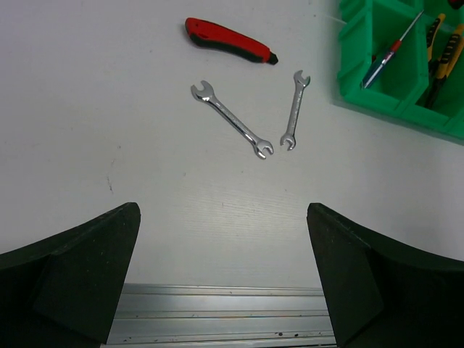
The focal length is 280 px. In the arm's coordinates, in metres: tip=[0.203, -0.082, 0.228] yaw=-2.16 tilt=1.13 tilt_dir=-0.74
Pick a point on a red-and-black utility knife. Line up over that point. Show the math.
Red-and-black utility knife: pixel (206, 34)
Where the gripper would land: (174, 229)
Gap right in the image ≈ 0.032 m
Gap up in the image ≈ 0.285 m
Image right, in the arm's axes = (cos(yaw), sin(yaw)) = (cos(-2.16), sin(-2.16)) = (-0.556, -0.831)
Image up, in the arm's axes = (-sin(yaw), cos(yaw)) = (0.831, -0.556)
Move = gap right × image right + gap up × image up = 0.032 × (-0.556, -0.831) + 0.285 × (0.831, -0.556) = (0.219, -0.185) m
Target = tip + move = (0.203, -0.082) + (0.219, -0.185) = (0.422, -0.267) m
Length of the move = √(0.219² + (-0.185)²) = 0.287 m
Lined up before the move (within 0.02 m)? 0.287 ≥ 0.02, so no
